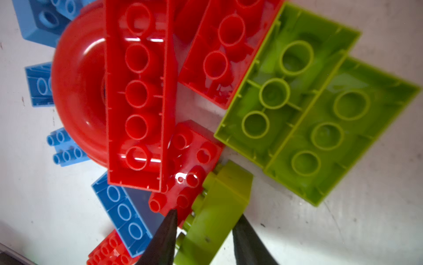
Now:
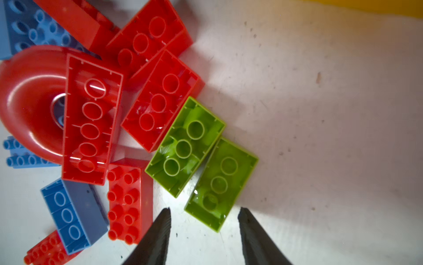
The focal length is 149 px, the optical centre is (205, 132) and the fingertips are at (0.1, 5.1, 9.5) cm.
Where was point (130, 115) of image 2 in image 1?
[190, 61]
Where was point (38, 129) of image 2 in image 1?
[86, 114]
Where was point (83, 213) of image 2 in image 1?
[142, 207]
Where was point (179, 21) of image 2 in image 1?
out of view
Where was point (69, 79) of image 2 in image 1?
[107, 15]
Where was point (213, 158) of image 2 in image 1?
[323, 94]
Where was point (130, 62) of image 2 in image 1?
out of view
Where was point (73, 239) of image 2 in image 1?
[135, 239]
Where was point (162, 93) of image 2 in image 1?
[235, 13]
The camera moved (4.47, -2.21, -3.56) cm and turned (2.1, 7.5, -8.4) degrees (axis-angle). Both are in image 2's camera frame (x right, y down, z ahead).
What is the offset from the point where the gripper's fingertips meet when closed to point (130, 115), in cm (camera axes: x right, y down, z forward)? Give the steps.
In image 1: (190, 61)
Lens distortion: small
With the camera's turn undone = (190, 61) rotated by (-2.1, -7.5, 8.4) degrees = (181, 64)
Disparity in x = 181 − 130 = 51 px
Pixels from centre = 181 − 205 = -24 px
Depth = (focal length × move right − pixels from centre × move ahead) / disparity = (149 × 4.47 − (-24) × (-3.56)) / 51 = (666.03 − 85.44) / 51 = 580.59 / 51 = 11.4 cm
Right of the camera = (x − centre x) × depth / focal length = (130 − 205) × 11.4 / 149 = -5.7 cm
Down from the camera = (y − centre y) × depth / focal length = (115 − 132) × 11.4 / 149 = -1.3 cm
Offset = (right, down, depth) − fingertips = (-5.7, -1.3, 11.4) − (0.1, 5.1, 9.5) = (-5.8, -6.4, 1.9) cm
Between the fingers? no
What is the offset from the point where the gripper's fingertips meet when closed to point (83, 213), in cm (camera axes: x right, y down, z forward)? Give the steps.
In image 1: (142, 207)
Lens distortion: small
With the camera's turn undone = (142, 207) rotated by (-2.1, -7.5, 8.4) degrees = (104, 207)
Disparity in x = 104 − 83 = 21 px
Pixels from centre = 104 − 205 = -101 px
Depth = (focal length × move right − pixels from centre × move ahead) / disparity = (149 × 4.47 − (-101) × (-3.56)) / 21 = (666.03 − 359.56) / 21 = 306.47 / 21 = 14.6 cm
Right of the camera ≈ -12.0 cm
Down from the camera ≈ 7.4 cm
Offset = (right, down, depth) − fingertips = (-12.0, 7.4, 14.6) − (0.1, 5.1, 9.5) = (-12.1, 2.3, 5.1) cm
Between the fingers? no
